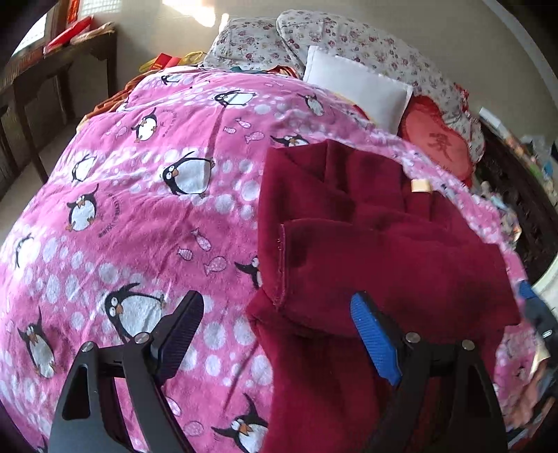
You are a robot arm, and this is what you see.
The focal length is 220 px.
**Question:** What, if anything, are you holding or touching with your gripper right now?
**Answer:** Possibly the dark red cloth; contact is unclear.

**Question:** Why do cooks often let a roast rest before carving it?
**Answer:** Resting helps the meat keep more of its juices when it is cut.

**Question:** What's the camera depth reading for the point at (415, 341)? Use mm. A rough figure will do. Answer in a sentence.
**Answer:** The point at (415, 341) sits about 63 mm away.

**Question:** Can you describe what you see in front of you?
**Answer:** A dark red garment lies partly folded on a pink bedspread printed with penguins and fish, with pillows behind it and two dark gripper fingers in the foreground.

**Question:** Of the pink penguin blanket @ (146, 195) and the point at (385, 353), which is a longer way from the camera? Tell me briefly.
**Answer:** The pink penguin blanket @ (146, 195), by depth.

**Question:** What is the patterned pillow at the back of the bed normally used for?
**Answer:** It is normally used to support the head while someone sleeps or rests.

